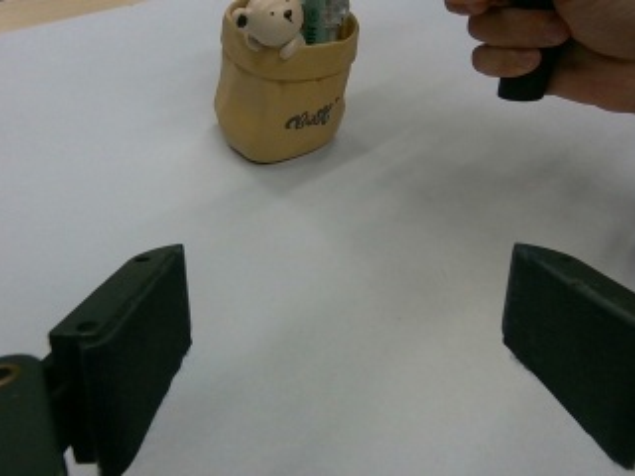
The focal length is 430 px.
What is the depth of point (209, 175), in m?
0.261
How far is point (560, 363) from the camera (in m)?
0.082
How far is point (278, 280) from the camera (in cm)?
22.1
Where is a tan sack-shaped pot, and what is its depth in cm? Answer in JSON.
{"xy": [280, 102], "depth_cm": 23.8}
